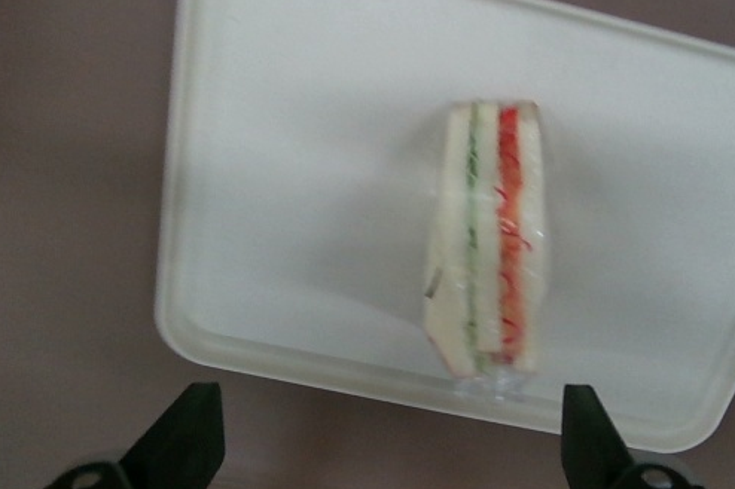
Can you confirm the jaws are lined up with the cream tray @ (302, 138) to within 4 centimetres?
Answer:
nope
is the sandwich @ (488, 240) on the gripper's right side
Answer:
yep
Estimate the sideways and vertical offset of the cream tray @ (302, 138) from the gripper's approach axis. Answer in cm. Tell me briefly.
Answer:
The gripper should go 6.6 centimetres left and 6.2 centimetres up.
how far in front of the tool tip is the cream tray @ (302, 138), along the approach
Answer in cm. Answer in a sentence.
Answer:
Depth-wise, along the approach, the cream tray @ (302, 138) lies in front of the fingers by 18.2 centimetres.
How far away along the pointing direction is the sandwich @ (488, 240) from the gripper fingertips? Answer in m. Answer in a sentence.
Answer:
The along-axis distance from the fingertips to the sandwich @ (488, 240) works out to 0.120 metres.
